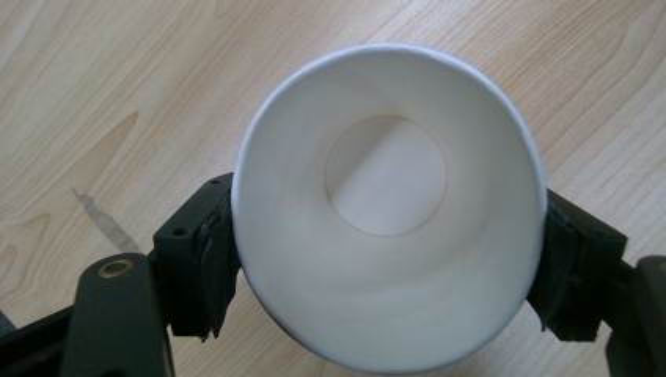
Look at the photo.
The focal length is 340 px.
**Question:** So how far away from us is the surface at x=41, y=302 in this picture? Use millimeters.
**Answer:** 175 mm

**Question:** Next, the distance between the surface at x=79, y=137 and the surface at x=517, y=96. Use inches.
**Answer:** 8.6 in

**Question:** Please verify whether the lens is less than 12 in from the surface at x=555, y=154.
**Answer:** yes

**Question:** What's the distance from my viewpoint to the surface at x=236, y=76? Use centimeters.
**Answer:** 16.8 cm

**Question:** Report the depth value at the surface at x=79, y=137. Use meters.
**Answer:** 0.175 m

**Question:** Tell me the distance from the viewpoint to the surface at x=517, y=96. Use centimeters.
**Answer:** 15.6 cm

